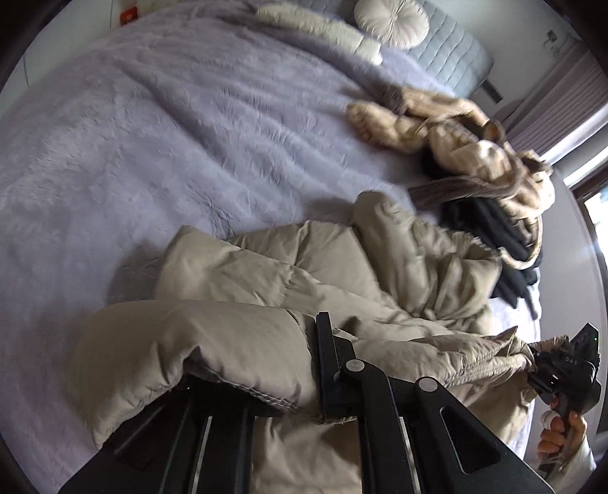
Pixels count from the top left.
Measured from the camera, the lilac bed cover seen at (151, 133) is 233 mm away.
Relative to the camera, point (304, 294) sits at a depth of 181 mm.
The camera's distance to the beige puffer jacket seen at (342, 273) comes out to 206 mm.
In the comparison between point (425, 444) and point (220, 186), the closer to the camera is point (425, 444).
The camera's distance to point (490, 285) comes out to 254 mm.
